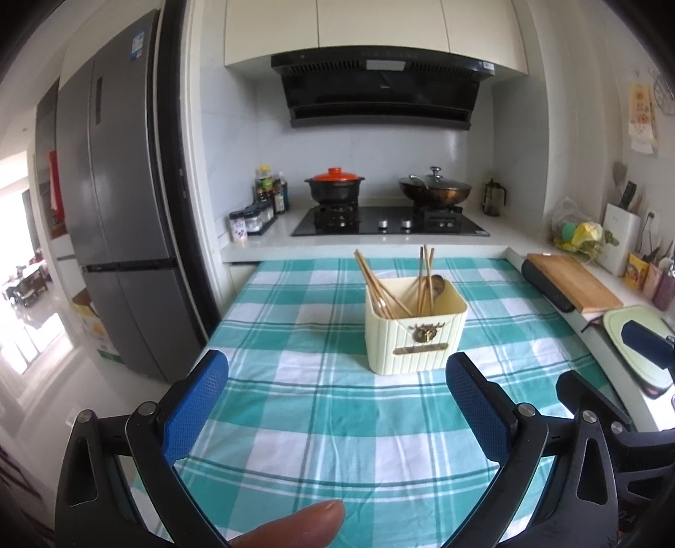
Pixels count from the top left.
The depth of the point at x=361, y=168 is 1.249 m.
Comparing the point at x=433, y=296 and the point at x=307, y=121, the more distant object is the point at x=307, y=121.
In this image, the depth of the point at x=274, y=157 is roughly 1.241 m.
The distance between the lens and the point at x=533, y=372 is 0.375 m.
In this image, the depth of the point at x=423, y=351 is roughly 0.407 m.
